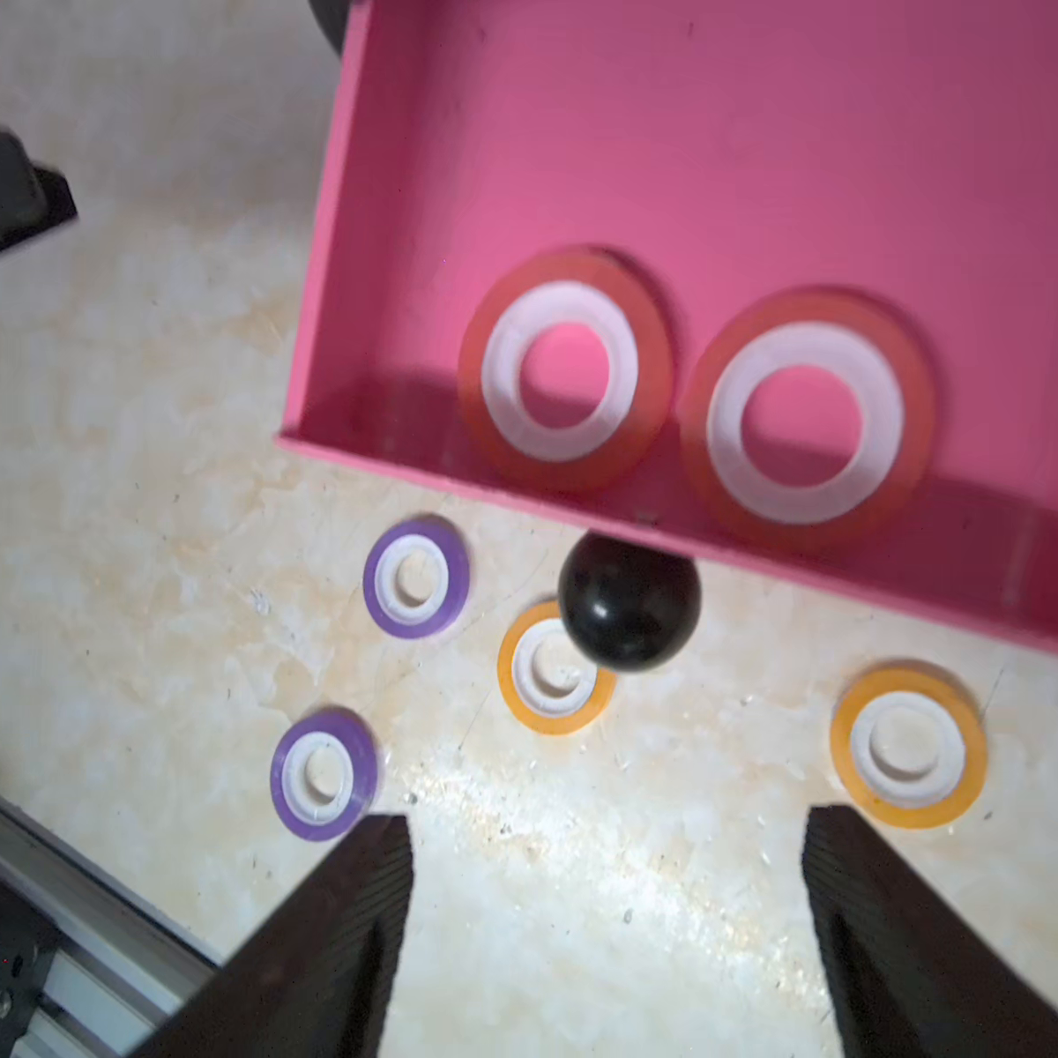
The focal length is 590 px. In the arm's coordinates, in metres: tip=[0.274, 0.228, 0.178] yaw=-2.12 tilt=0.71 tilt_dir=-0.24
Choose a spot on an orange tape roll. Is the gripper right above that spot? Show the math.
Orange tape roll: pixel (573, 284)
Going straight down, the gripper lands at: (700, 729)
Gap right in the image ≈ -0.016 m
Gap up in the image ≈ 0.114 m
Image right, in the arm's axes = (cos(yaw), sin(yaw)) = (cos(-2.12), sin(-2.12)) = (-0.522, -0.853)
Image up, in the arm's axes = (-sin(yaw), cos(yaw)) = (0.853, -0.522)
Move = gap right × image right + gap up × image up = -0.016 × (-0.522, -0.853) + 0.114 × (0.853, -0.522) = (0.106, -0.046) m
Target = tip + move = (0.274, 0.228) + (0.106, -0.046) = (0.380, 0.182) m
Distance to move = √(0.106² + (-0.046)²) = 0.116 m
Lined up (within 0.02 m)? 0.116 ≥ 0.02, so no
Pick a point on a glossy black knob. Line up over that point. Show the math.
Glossy black knob: pixel (626, 585)
Going straight down, the gripper lands at: (700, 729)
Gap right in the image ≈ -0.001 m
Gap up in the image ≈ 0.043 m
Image right, in the arm's axes = (cos(yaw), sin(yaw)) = (cos(-2.12), sin(-2.12)) = (-0.522, -0.853)
Image up, in the arm's axes = (-sin(yaw), cos(yaw)) = (0.853, -0.522)
Move = gap right × image right + gap up × image up = -0.001 × (-0.522, -0.853) + 0.043 × (0.853, -0.522) = (0.037, -0.022) m
Target = tip + move = (0.274, 0.228) + (0.037, -0.022) = (0.311, 0.206) m
Distance to move = √(0.037² + (-0.022)²) = 0.043 m
Lined up before moving (within 0.02 m)? 0.043 ≥ 0.02, so no
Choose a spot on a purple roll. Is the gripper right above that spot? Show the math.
Purple roll: pixel (409, 619)
Going straight down, the gripper lands at: (700, 729)
Gap right in the image ≈ -0.141 m
Gap up in the image ≈ 0.045 m
Image right, in the arm's axes = (cos(yaw), sin(yaw)) = (cos(-2.12), sin(-2.12)) = (-0.522, -0.853)
Image up, in the arm's axes = (-sin(yaw), cos(yaw)) = (0.853, -0.522)
Move = gap right × image right + gap up × image up = -0.141 × (-0.522, -0.853) + 0.045 × (0.853, -0.522) = (0.112, 0.097) m
Target = tip + move = (0.274, 0.228) + (0.112, 0.097) = (0.386, 0.325) m
Distance to move = √(0.112² + 0.097²) = 0.148 m
Lined up (within 0.02 m)? 0.148 ≥ 0.02, so no
